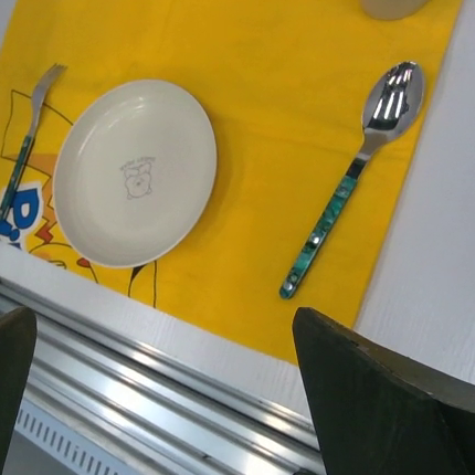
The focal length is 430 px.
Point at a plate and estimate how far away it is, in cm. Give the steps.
Pixel: (136, 161)
Opposite edges: (91, 261), (178, 86)
Span in pixels = sqrt((178 - 91)**2 + (261 - 86)**2) = 195 px
Physical span ~ 19.8 cm
Depth = focal length * physical span / span in pixels = 430 * 19.8 / 195 = 43.7 cm
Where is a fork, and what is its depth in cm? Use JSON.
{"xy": [53, 73], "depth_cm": 54.4}
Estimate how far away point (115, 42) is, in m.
0.506
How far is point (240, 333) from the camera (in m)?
0.393
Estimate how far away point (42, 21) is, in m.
0.571
